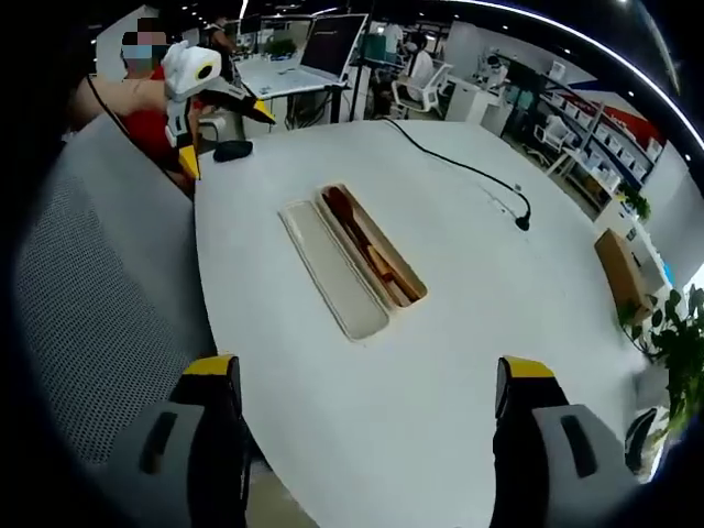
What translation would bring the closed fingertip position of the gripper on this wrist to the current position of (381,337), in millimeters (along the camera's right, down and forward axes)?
(10, 37, 132)

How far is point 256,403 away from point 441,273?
296 mm

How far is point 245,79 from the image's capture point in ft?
1.980

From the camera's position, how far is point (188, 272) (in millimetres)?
273

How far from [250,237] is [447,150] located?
0.591 m

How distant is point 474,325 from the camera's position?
0.282 meters

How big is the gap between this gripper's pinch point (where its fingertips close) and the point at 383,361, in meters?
0.130

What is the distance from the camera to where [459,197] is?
46.0 centimetres

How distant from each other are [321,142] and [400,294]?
1.453ft

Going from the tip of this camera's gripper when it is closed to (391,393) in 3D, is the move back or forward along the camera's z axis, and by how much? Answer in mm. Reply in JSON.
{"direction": "forward", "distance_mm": 92}

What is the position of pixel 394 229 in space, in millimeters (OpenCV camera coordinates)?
(50, -46, 370)

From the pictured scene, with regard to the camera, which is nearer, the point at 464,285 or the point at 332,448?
the point at 332,448

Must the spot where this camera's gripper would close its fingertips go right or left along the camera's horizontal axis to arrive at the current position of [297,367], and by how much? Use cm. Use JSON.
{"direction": "left", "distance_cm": 8.2}

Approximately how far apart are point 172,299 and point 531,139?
5.549 meters

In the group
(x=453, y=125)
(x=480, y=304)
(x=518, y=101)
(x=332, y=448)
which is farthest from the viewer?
(x=518, y=101)

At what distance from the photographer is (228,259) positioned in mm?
293

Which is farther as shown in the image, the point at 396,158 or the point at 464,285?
the point at 396,158

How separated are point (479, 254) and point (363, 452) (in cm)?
34.1

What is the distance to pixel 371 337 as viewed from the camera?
258mm

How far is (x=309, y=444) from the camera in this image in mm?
174

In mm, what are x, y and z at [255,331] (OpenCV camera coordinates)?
(-125, 86, 241)

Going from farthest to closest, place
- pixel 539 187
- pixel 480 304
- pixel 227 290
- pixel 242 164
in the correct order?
pixel 539 187 > pixel 242 164 > pixel 480 304 > pixel 227 290

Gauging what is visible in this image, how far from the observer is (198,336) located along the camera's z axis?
23.2cm

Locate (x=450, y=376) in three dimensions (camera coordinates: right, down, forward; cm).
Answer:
(10.3, 14.1, 23.6)

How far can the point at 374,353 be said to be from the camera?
0.809 feet

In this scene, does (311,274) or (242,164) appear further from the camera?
(242,164)

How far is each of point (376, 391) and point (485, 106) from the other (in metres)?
4.330
